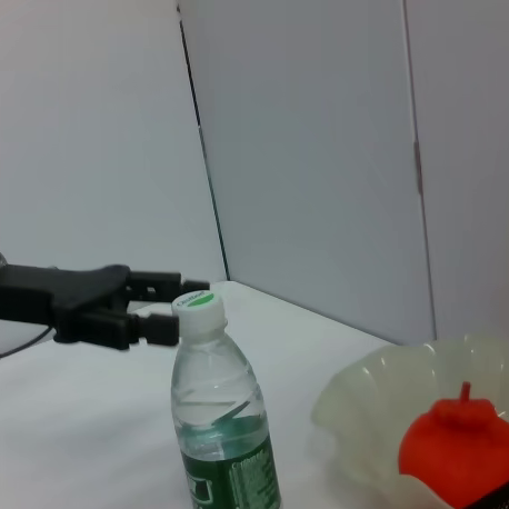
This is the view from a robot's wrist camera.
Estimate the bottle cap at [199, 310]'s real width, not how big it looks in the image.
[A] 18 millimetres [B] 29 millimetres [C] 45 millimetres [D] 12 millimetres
B
